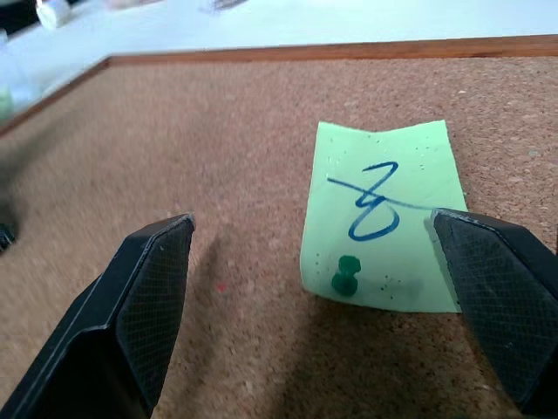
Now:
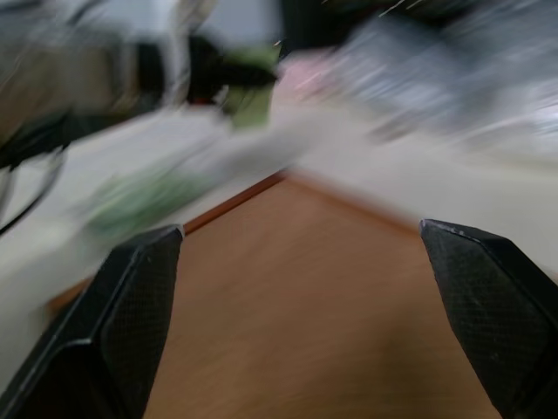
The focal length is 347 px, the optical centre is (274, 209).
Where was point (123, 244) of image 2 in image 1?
on the gripper
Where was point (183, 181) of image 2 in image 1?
out of view
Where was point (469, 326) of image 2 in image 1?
on the gripper
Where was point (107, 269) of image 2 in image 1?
on the gripper
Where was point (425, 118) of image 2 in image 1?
out of view
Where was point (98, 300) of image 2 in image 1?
on the gripper
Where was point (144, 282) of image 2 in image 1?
on the gripper
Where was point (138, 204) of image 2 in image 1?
out of view
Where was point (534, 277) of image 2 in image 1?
on the gripper
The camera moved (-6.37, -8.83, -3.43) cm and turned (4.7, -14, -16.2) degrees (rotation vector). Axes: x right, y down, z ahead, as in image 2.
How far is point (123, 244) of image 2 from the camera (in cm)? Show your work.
Same point in image 1: it moves with the camera, so can't triangulate
Depth ≈ 7.6 cm
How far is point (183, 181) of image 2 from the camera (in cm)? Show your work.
Same point in image 1: out of view, so can't triangulate
Depth ≈ 44.5 cm
